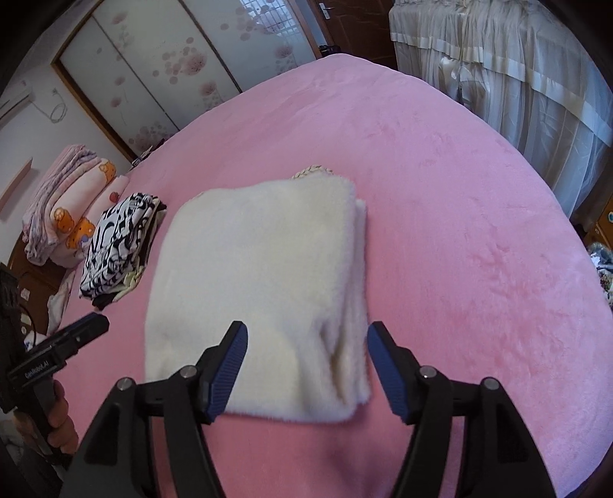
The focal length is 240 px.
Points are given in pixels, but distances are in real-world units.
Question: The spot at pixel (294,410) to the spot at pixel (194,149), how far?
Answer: Close to 92.5 centimetres.

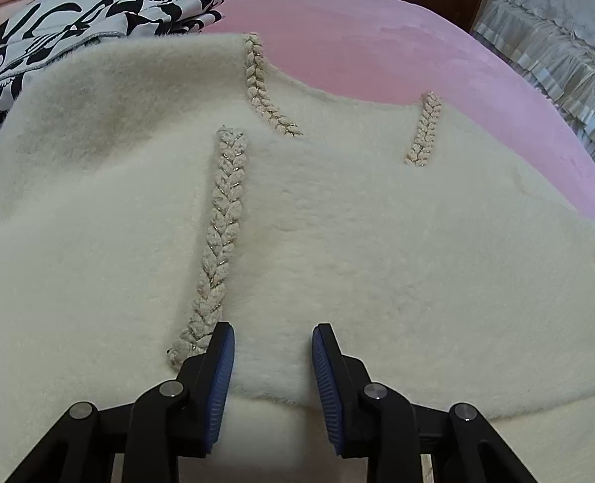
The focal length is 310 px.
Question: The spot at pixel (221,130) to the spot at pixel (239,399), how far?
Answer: Close to 14.5 centimetres.

